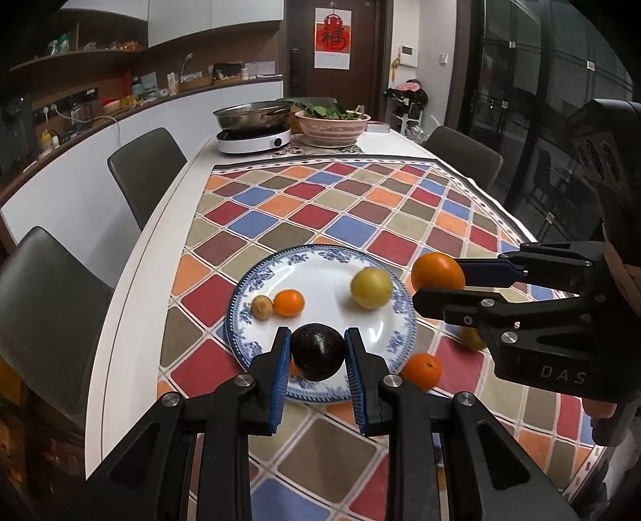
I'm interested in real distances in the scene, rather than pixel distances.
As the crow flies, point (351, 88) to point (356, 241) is 224.1 cm.
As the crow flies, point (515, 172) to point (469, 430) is 170.8 cm.
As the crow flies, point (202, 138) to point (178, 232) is 160.3 cm.
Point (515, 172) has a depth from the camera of 107.0 cm.
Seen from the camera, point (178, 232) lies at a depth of 39.8 cm.
